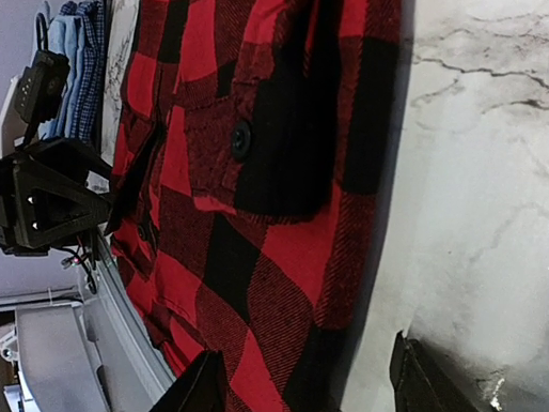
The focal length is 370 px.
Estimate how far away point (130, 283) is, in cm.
26.7
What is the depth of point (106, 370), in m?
0.570
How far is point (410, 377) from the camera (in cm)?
8.5
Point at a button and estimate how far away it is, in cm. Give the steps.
Pixel: (241, 136)
Edges: (241, 121), (241, 162)
Size in the image = 162 - 121 = 41 px
Physical size ~ 1.2 cm
Depth = focal length * physical size / size in the image = 370 * 1.2 / 41 = 10.8 cm
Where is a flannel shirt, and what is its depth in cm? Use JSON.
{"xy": [261, 74], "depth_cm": 10.2}
